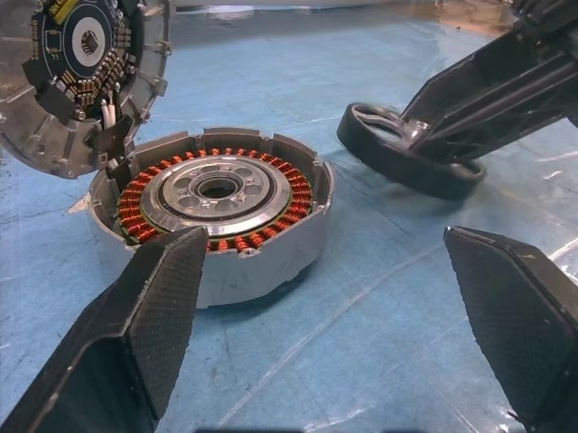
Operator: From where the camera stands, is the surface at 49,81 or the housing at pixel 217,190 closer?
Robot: Closer: the surface at 49,81
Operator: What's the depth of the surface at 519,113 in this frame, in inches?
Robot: Around 5.7 inches.
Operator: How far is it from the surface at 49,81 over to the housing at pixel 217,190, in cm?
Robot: It's about 7.0 centimetres.
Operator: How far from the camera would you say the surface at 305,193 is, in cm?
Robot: Estimated at 14.6 centimetres.
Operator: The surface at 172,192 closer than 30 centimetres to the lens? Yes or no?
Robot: Yes.
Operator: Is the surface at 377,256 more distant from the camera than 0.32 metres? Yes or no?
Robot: No.
